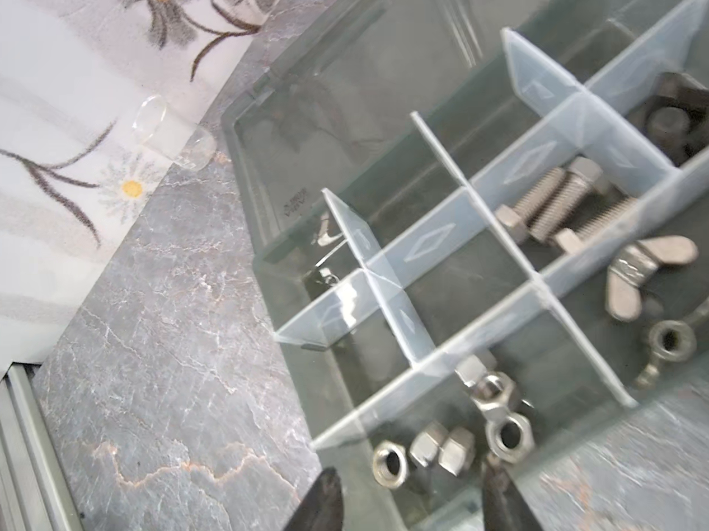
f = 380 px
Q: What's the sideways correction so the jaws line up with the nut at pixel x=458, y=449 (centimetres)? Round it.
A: Right by 3 cm
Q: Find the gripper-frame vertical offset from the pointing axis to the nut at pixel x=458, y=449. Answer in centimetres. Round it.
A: Down by 8 cm
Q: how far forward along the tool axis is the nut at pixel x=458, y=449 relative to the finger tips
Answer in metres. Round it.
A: 0.08 m
